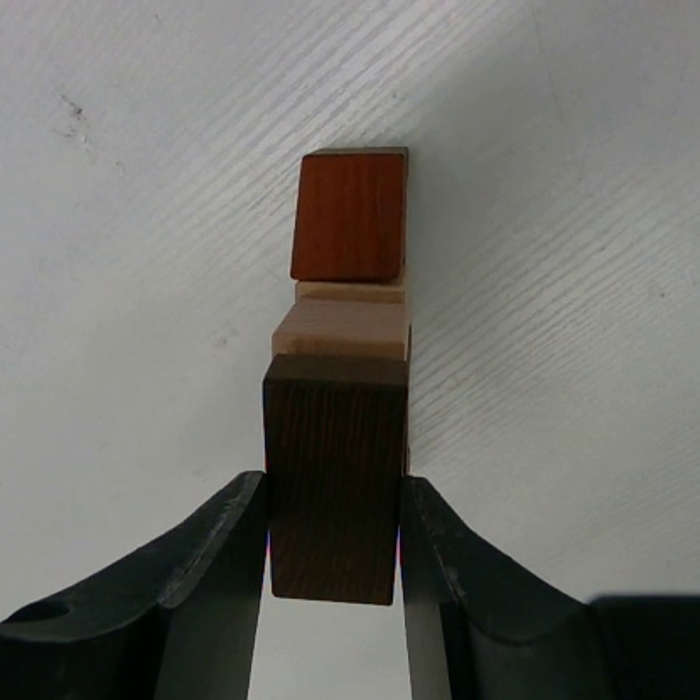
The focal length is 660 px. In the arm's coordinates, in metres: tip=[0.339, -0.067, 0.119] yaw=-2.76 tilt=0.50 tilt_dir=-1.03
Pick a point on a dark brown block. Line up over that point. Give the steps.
Dark brown block: at (334, 409)
Going straight down, the gripper lands at: (335, 490)
Gap right in the picture ≈ 0.001 m
Gap up in the picture ≈ 0.022 m
Picture right, in the arm's axes = (cos(yaw), sin(yaw)) = (cos(-2.76), sin(-2.76)) = (-0.928, -0.372)
Picture up, in the arm's axes = (-sin(yaw), cos(yaw)) = (0.372, -0.928)
Move = gap right × picture right + gap up × picture up = 0.001 × (-0.928, -0.372) + 0.022 × (0.372, -0.928) = (0.007, -0.021) m
Goal = tip + move = (0.339, -0.067) + (0.007, -0.021) = (0.346, -0.088) m
Distance to move = √(0.007² + (-0.021)²) = 0.022 m
Lined up before moving (within 0.02 m)? 0.022 ≥ 0.02, so no
